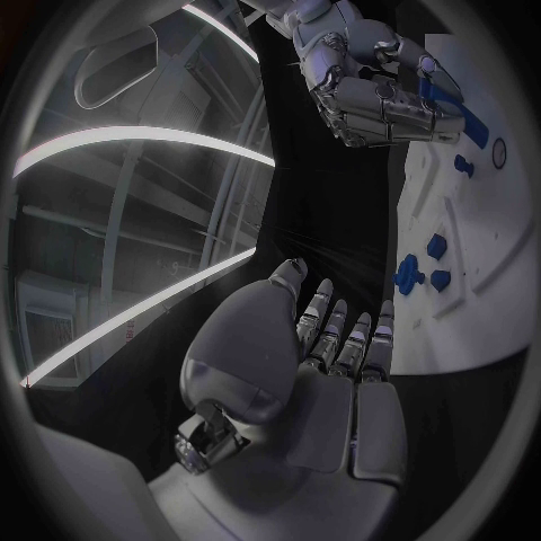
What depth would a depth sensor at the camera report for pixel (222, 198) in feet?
Around 7.0 ft.

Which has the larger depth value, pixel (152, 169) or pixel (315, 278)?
Pixel (152, 169).

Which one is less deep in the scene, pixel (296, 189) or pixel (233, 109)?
Pixel (296, 189).

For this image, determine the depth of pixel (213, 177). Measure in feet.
Around 7.8 ft.

